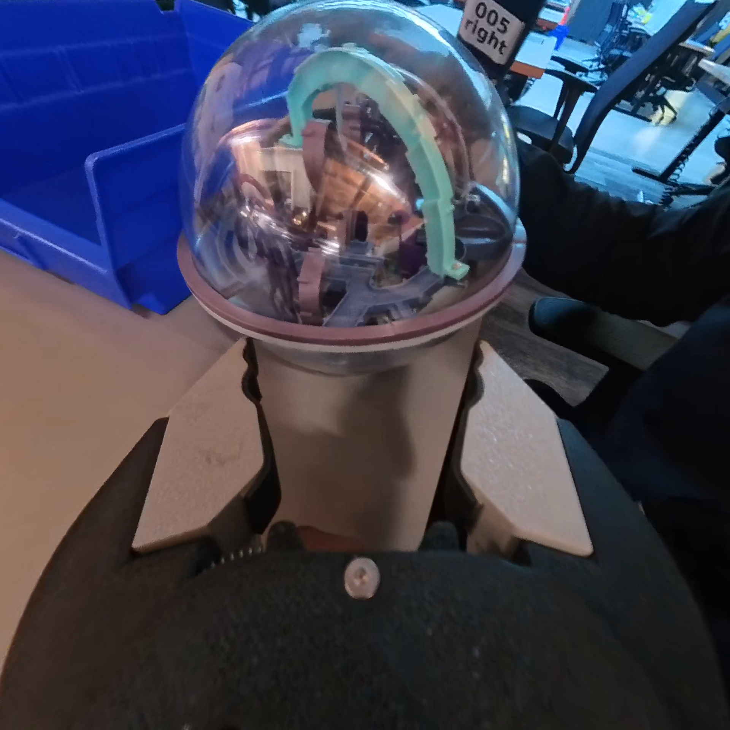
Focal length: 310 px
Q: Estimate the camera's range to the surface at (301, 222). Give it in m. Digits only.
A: 0.096
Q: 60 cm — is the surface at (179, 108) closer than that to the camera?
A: Yes.
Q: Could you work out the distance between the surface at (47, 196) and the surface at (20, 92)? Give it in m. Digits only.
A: 0.071
